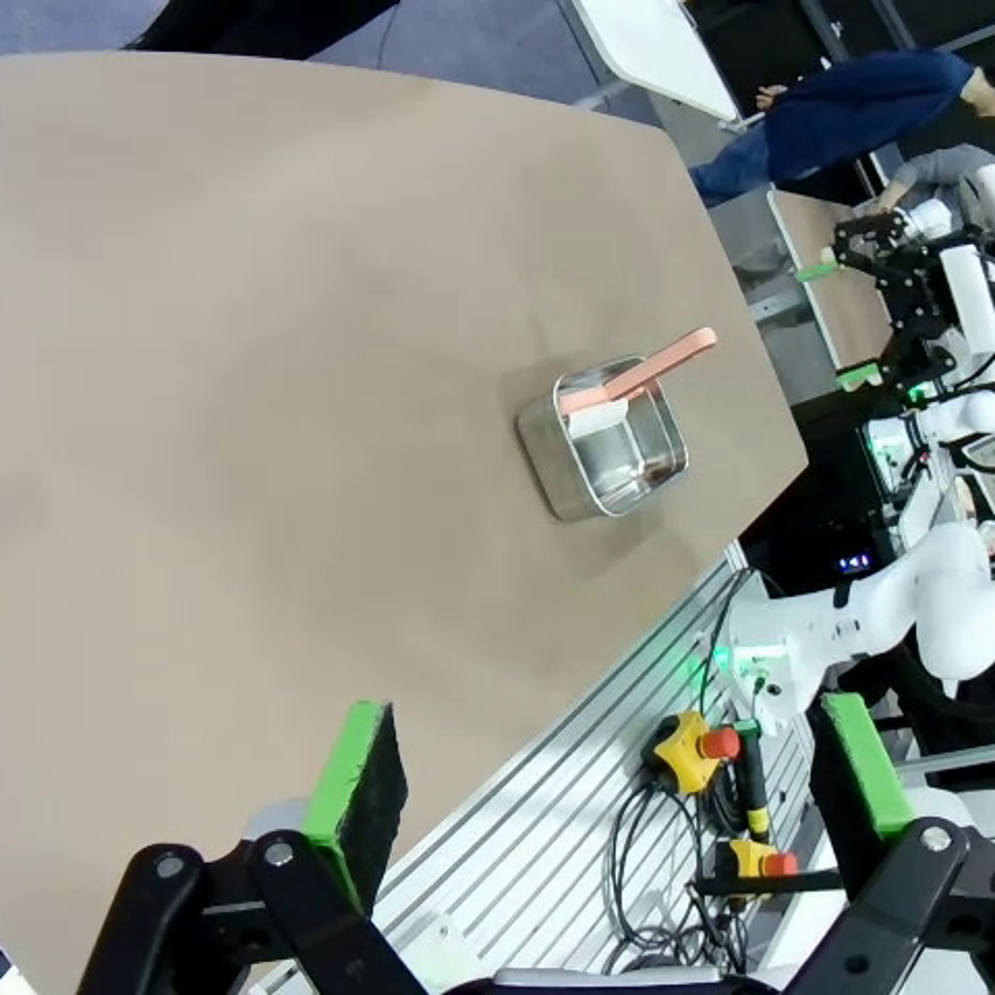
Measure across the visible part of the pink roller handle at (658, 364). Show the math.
Real size: about 14.5 cm
Endpoints: (560, 413), (717, 336)
Size in pixels = sqrt((717 - 560)^2 + (413 - 336)^2) = 175 px
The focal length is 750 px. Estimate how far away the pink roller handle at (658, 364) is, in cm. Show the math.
Distance from the camera = focal length * real size / size in pixels = 750 * 14.5 / 175 = 62.1 cm
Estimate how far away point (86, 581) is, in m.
0.330
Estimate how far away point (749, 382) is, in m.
1.079
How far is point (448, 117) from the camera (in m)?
0.676
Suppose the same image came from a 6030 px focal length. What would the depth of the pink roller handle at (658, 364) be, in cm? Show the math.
Distance from the camera = focal length * real size / size in pixels = 6030 * 14.5 / 175 = 499.6 cm
